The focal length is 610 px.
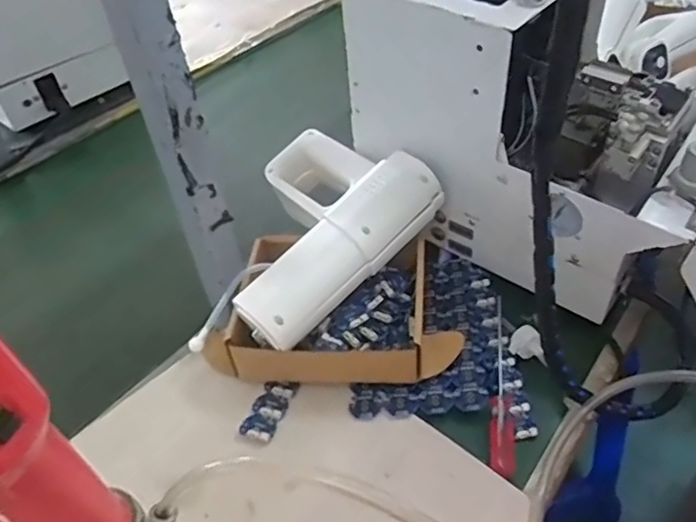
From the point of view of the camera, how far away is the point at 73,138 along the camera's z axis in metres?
0.872

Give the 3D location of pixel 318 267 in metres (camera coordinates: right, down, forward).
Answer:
(-0.024, 0.005, 0.524)

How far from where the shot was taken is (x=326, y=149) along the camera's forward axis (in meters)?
0.639

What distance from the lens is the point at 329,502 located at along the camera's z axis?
19.23 inches

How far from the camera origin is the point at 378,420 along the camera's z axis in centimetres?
52.8

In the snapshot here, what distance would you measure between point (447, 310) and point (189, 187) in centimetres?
26.6

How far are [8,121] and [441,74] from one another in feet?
2.056

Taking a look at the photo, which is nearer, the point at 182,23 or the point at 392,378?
the point at 392,378

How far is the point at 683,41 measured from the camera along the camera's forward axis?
79.8 centimetres

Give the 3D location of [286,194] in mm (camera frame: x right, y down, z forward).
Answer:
(-59, -66, 611)

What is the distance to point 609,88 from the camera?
0.497 metres

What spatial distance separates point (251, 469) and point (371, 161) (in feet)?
0.983

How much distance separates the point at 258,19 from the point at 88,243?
0.512 meters

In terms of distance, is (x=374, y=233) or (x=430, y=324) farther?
(x=430, y=324)

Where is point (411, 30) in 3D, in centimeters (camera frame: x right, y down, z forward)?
(5.3, -19.1, 49.1)

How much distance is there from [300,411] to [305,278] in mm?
115

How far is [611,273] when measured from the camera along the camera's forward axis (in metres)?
0.517

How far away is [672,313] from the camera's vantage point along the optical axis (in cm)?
54.5

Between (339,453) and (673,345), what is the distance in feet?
1.121

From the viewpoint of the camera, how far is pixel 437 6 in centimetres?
46.3

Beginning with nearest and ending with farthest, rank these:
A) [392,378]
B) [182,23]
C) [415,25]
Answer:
[415,25] < [392,378] < [182,23]

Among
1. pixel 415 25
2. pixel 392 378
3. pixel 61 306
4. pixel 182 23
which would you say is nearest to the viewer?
pixel 415 25

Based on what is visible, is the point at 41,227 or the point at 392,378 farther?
the point at 41,227
